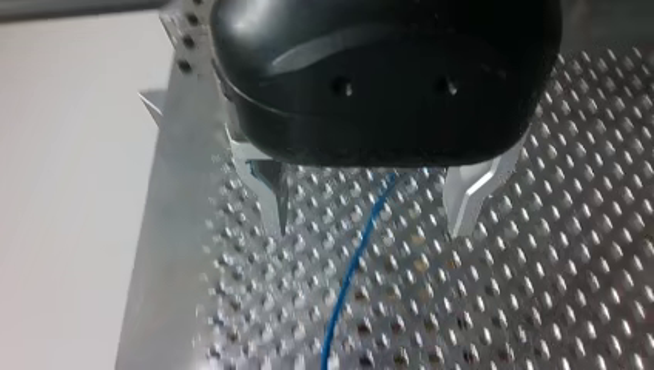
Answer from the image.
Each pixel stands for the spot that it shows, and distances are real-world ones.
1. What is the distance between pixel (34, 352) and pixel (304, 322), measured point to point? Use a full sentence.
The direct distance between pixel (34, 352) and pixel (304, 322) works out to 18 cm.
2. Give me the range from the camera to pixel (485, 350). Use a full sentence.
The depth of pixel (485, 350) is 27 cm.
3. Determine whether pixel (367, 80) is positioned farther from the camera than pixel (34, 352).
no
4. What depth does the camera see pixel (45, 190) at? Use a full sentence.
Along the camera's viewing axis, pixel (45, 190) is 37 cm out.
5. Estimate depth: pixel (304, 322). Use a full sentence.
The distance between the lens and pixel (304, 322) is 29 cm.
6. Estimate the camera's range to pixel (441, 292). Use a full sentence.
Measured from the camera, pixel (441, 292) is 29 cm away.
